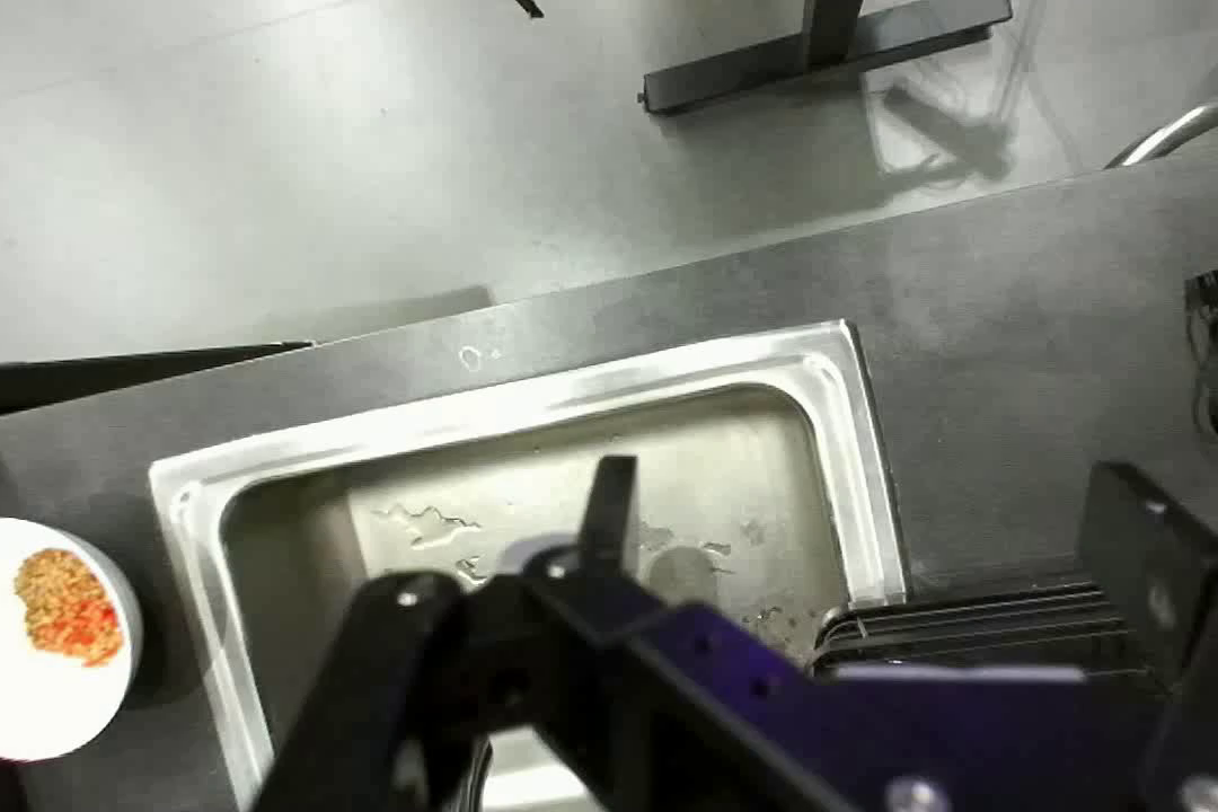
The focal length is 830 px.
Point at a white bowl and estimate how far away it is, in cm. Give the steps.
Position in the image: (26, 676)
Edge pixels: (67, 532), (67, 753)
Apparent size = 753 - 532 = 221 px
Actual size ~ 17.9 cm
Distance = focal length * actual size / apparent size = 830 * 17.9 / 221 = 67.2 cm
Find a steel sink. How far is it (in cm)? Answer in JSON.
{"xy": [499, 417], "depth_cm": 60.9}
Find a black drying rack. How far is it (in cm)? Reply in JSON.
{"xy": [982, 621], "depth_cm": 55.9}
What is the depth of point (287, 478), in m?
0.678
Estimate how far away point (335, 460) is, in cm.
62.7
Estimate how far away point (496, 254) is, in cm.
150.9
